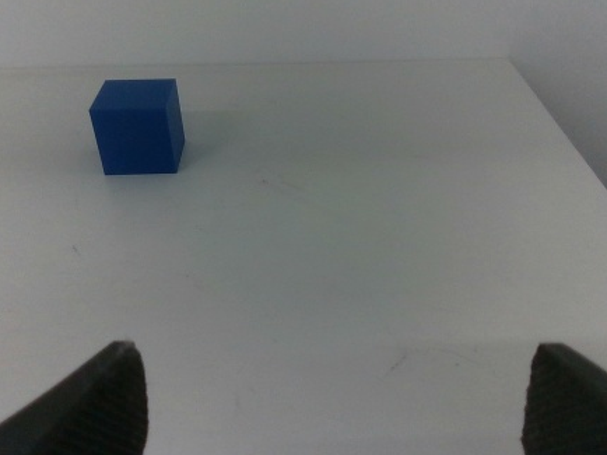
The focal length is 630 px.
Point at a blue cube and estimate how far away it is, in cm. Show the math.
Position in the image: (134, 109)
Edges: (136, 79), (138, 172)
Size in the image = sqrt((138 - 136)^2 + (172 - 79)^2) = 93 px
Actual size ≈ 6.7 cm
Depth = focal length * actual size / size in the image = 630 * 6.7 / 93 = 45.4 cm
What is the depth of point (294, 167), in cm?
46.8
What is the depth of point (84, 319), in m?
0.340
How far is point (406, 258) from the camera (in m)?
0.379
